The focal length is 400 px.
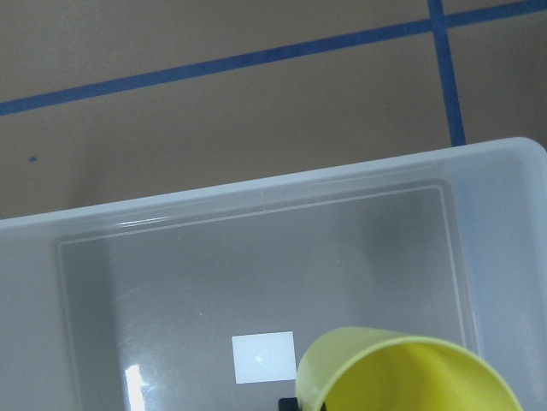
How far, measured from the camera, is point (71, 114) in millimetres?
318

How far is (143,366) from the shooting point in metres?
0.31

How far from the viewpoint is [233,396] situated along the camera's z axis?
306 mm

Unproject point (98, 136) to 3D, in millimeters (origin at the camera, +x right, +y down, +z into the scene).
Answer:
(-139, -56, 315)

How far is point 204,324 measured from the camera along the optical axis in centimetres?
30.7

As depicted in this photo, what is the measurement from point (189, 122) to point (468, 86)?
0.689 ft

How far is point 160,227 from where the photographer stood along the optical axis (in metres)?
0.31

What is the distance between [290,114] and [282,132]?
0.01 meters

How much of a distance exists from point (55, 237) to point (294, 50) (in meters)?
0.24

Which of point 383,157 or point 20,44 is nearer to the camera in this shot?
point 383,157

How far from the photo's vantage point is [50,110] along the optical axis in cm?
31.9

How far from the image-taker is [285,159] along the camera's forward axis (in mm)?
302

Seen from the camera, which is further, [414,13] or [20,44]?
[20,44]

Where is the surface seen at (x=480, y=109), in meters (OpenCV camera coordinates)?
(0.151, -0.072, 0.289)

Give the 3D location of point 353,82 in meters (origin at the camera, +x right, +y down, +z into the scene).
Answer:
(0.059, -0.093, 0.297)

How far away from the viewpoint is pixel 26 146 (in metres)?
0.32

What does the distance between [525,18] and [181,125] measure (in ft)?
0.87

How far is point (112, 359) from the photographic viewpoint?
31.4 centimetres

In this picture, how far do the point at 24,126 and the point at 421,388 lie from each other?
34.1cm

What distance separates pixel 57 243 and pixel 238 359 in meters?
0.17
